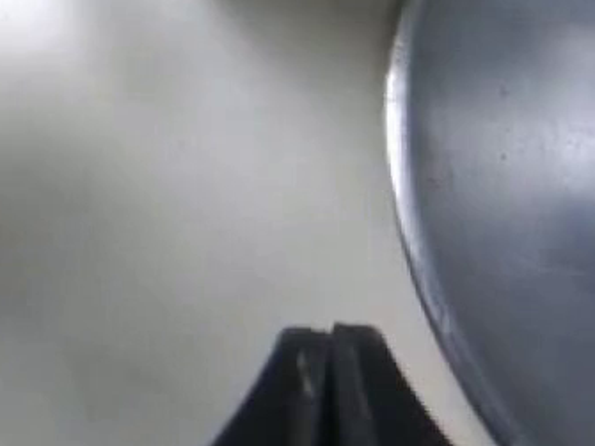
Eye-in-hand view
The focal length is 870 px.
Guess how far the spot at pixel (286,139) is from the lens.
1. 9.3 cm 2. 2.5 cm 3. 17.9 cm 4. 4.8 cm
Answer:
3
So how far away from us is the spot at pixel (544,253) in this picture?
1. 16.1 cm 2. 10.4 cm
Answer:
1
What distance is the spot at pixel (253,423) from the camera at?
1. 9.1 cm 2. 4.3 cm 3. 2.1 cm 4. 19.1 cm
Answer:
1
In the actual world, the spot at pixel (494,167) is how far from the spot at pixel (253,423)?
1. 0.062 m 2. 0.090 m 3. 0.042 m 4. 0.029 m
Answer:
2
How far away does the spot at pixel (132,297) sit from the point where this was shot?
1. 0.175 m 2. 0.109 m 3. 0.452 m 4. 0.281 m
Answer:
1
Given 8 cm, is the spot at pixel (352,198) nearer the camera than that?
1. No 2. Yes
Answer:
1
